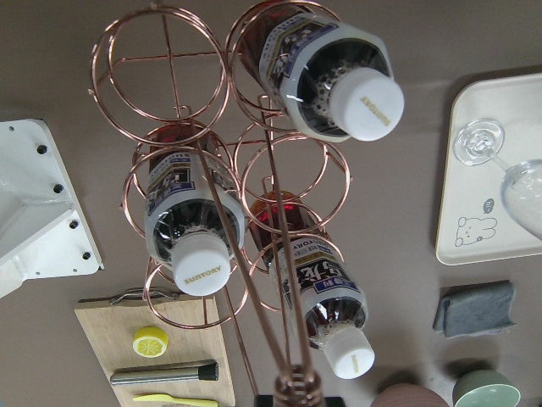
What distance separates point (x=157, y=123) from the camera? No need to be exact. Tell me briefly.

Point (x=157, y=123) is at a depth of 21 inches.

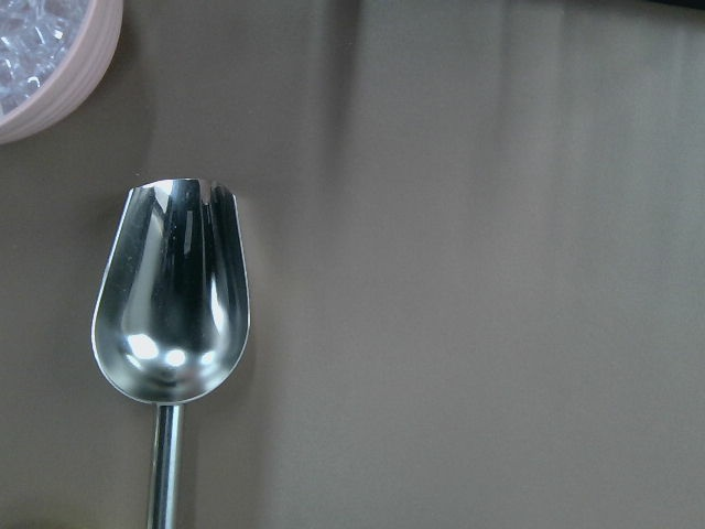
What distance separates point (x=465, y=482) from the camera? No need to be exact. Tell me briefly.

Point (x=465, y=482) is at a depth of 14 inches.

